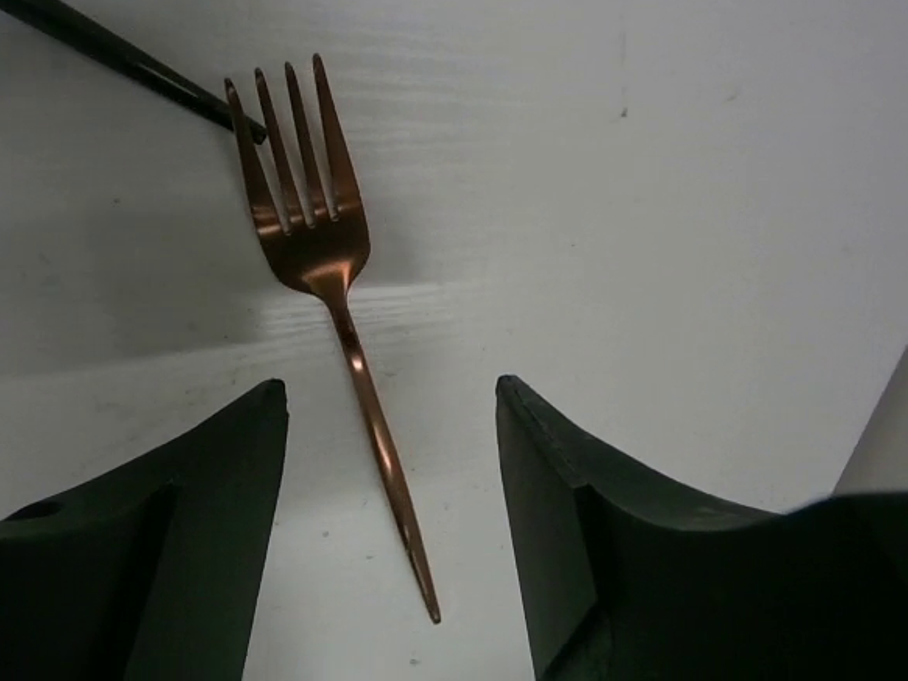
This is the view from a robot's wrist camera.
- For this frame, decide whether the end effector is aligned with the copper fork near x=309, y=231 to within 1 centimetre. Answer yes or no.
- no
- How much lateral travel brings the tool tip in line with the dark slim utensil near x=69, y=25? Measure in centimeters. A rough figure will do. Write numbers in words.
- left by six centimetres
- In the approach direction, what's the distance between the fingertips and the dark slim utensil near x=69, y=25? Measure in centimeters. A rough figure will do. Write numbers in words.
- four centimetres
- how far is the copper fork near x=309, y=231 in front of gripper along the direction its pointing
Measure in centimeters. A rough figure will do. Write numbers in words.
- three centimetres
